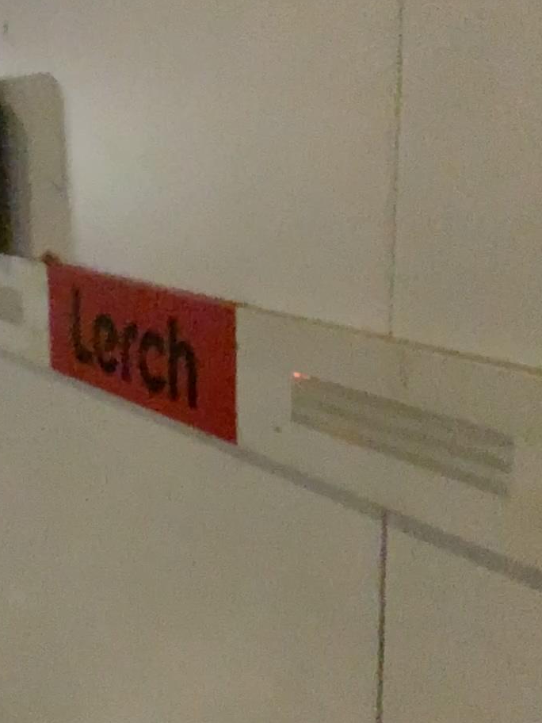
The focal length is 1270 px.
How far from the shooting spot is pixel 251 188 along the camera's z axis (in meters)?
1.29

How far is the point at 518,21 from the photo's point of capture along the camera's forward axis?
0.95m

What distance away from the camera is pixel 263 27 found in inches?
48.8

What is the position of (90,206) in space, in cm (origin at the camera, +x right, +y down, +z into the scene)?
(-23, -20, 163)

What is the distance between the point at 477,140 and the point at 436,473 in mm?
265

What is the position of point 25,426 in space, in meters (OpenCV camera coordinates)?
(-0.36, 0.10, 1.87)

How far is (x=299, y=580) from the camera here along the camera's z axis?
4.17ft

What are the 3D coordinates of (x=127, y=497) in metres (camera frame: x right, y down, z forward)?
(-0.18, 0.17, 1.60)

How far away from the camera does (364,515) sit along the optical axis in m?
1.17

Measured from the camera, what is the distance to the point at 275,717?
1339 millimetres

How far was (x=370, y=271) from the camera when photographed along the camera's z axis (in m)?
1.13

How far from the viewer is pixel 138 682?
1.62 m

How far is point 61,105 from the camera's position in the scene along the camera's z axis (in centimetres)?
168
